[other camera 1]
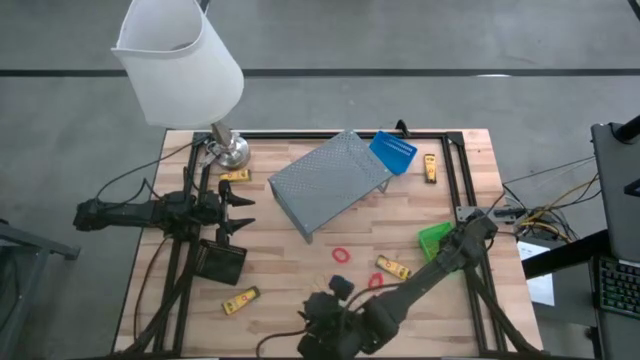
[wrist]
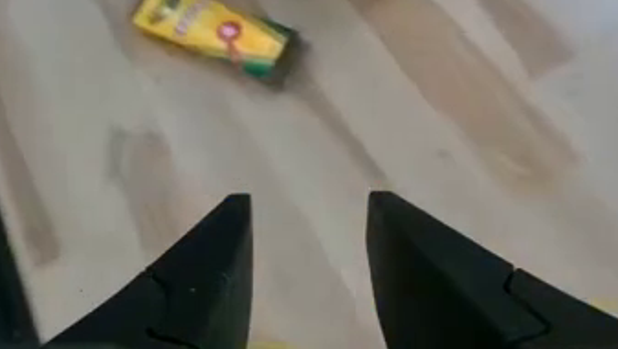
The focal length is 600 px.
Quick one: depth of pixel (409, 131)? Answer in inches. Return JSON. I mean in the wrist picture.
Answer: {"result_in": 12.7}
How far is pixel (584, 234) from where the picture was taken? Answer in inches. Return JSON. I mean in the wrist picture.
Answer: {"result_in": 11.5}
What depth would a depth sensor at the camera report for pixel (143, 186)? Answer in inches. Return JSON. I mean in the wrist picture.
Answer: {"result_in": 12.6}
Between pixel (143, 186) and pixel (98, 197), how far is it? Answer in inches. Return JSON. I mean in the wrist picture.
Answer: {"result_in": 1.0}
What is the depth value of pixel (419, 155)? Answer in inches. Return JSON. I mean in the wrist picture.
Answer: {"result_in": 12.4}
